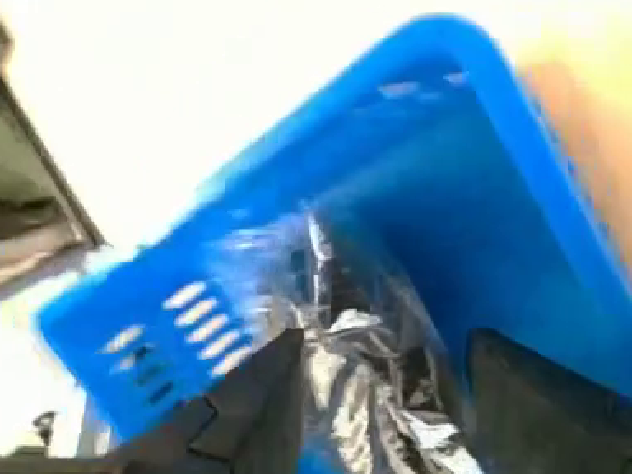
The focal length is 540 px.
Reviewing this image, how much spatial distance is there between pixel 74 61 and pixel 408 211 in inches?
5.47

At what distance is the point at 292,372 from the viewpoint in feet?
0.282

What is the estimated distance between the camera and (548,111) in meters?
0.117

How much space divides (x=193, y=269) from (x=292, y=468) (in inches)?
4.12

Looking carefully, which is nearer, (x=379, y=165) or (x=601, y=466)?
(x=601, y=466)

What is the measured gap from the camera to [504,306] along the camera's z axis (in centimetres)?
14.6

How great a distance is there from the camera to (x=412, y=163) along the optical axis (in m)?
0.142

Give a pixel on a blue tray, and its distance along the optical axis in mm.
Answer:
(496,171), 130 mm

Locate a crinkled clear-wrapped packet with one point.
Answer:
[357,348]

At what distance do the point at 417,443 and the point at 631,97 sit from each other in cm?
9.0

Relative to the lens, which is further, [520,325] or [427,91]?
[520,325]

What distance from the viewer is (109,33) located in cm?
18.4

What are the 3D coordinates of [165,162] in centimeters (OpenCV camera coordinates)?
(-5.6, -2.8, 20.0)

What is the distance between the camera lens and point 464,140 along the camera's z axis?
0.131 meters

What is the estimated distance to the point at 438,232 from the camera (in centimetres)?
14.7

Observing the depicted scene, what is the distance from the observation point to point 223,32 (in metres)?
0.157

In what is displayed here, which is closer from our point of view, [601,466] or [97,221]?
[601,466]

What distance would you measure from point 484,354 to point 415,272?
6.5cm

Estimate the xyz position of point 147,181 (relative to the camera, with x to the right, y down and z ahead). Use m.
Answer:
(-0.066, -0.021, 0.211)
